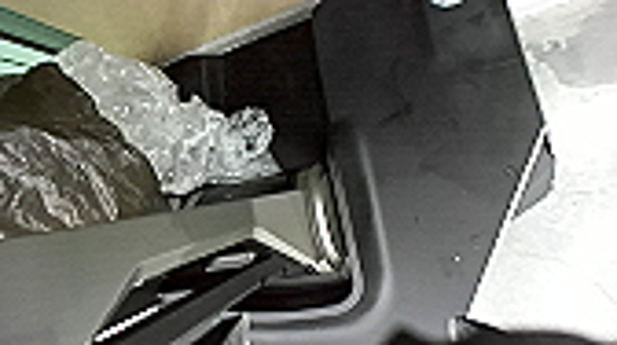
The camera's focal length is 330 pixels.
shallower of the surface at (442, 71) and the surface at (582, 236):
The surface at (442, 71).
the surface at (137, 185) or the surface at (380, 100) in front:
The surface at (137, 185).
measured distance the surface at (380, 100) to the surface at (442, 71):
3.1 in.
